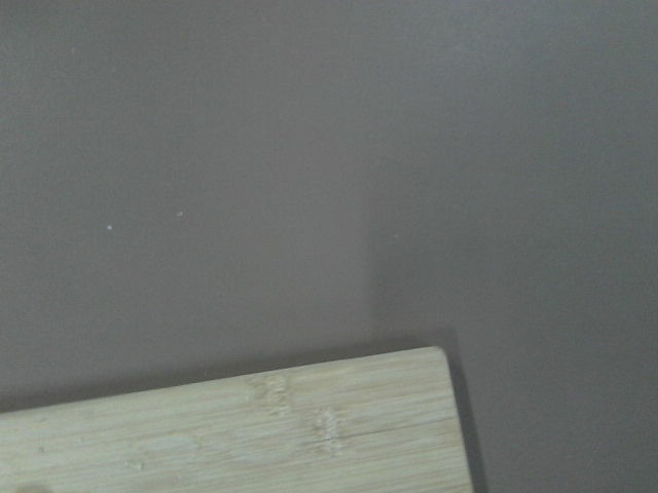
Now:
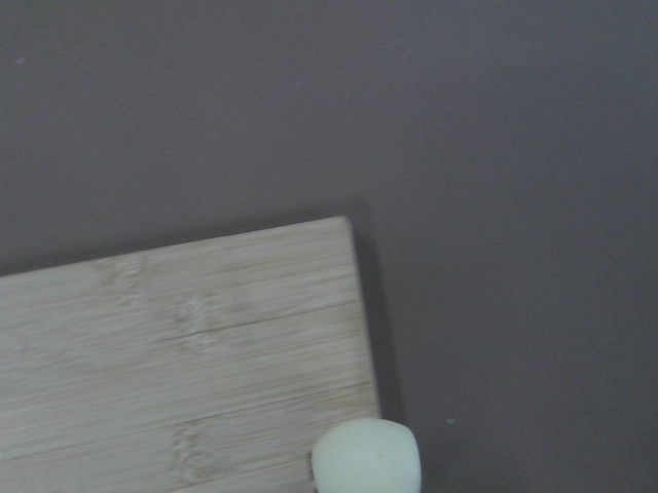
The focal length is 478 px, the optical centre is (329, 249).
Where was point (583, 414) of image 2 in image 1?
out of view
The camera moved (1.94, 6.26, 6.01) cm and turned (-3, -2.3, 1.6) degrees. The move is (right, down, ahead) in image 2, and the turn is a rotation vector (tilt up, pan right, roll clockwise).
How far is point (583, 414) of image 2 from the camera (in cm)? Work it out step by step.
Same point in image 1: out of view, so can't triangulate
Depth ≈ 19.3 cm
